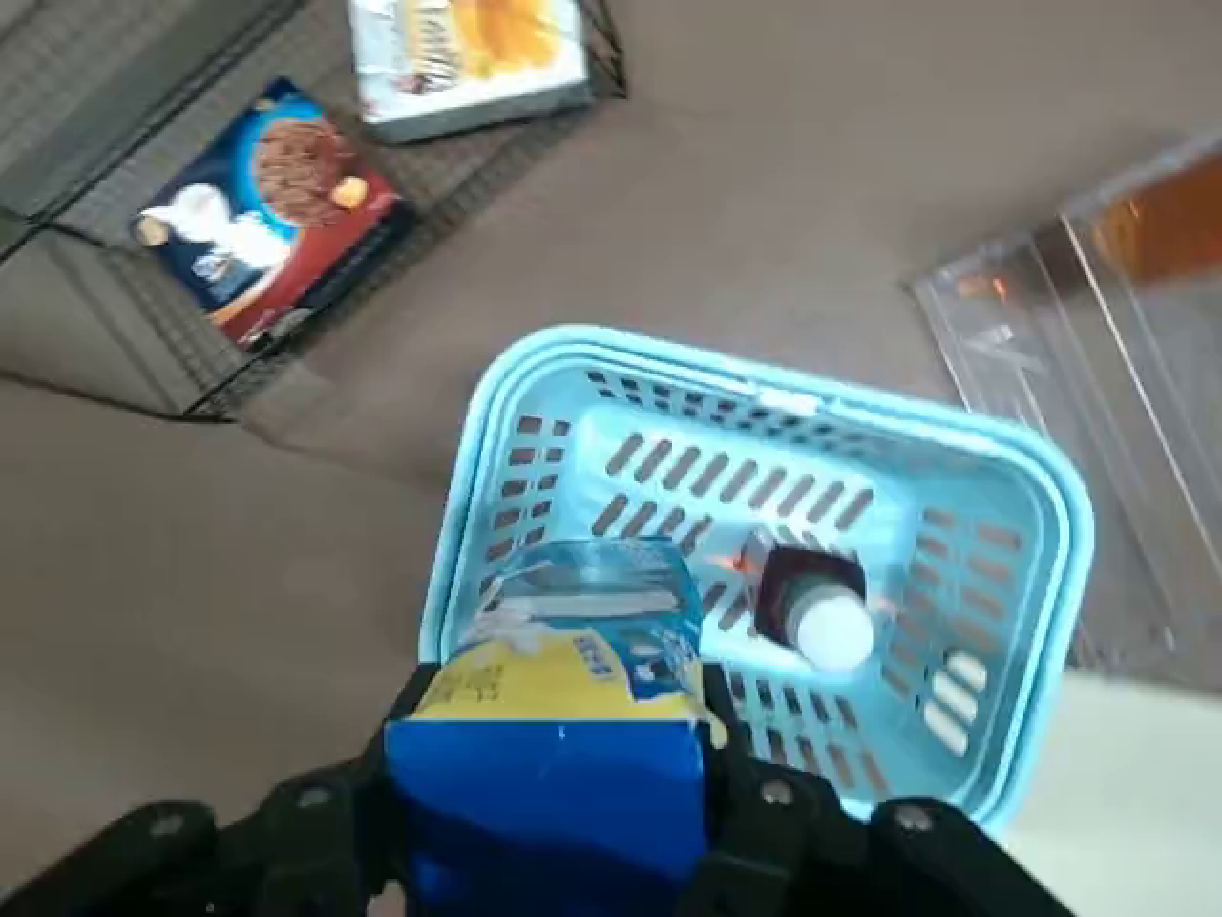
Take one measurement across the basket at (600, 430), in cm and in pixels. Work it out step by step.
True span ≈ 32.0 cm
Edges: (449, 498), (1065, 652)
Span in pixels = √((1065 - 449)² + (652 - 498)²) = 635 px
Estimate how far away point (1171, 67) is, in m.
0.51
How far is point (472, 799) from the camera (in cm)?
11.5
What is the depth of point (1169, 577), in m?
0.53
